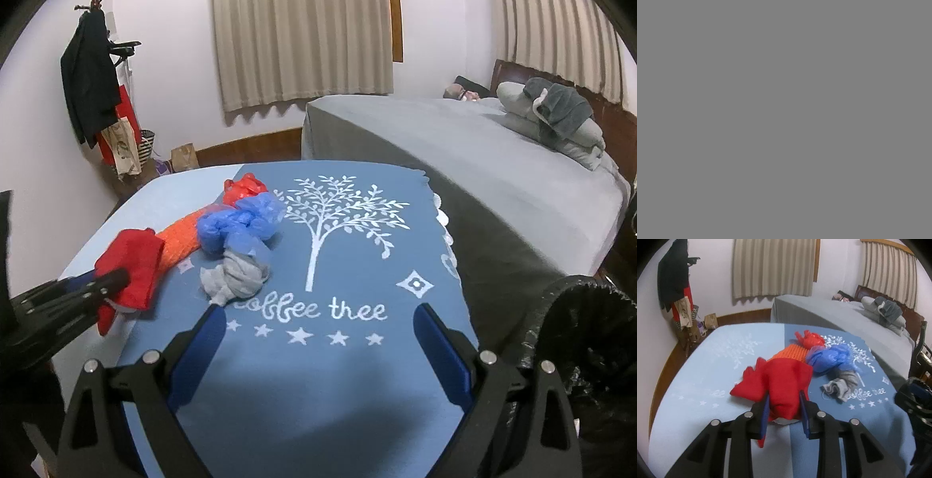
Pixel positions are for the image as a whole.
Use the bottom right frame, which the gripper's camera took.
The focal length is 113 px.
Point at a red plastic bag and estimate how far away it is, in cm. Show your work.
Location: (811, 339)
Edge pixels: (797, 341), (822, 337)
Size in pixels = √((822 - 797)² + (341 - 337)²) = 25 px
Physical size ≈ 6.2 cm
Distance from the camera = focal length · physical size / size in pixels = 113 · 6.2 / 25 = 28.0 cm
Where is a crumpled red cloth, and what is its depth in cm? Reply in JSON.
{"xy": [784, 373], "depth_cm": 11.7}
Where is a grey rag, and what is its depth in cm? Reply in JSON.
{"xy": [841, 384], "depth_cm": 16.7}
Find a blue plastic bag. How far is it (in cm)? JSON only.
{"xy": [830, 356], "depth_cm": 18.3}
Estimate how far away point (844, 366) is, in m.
0.177
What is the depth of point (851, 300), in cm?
206.7
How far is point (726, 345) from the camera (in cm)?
28.1
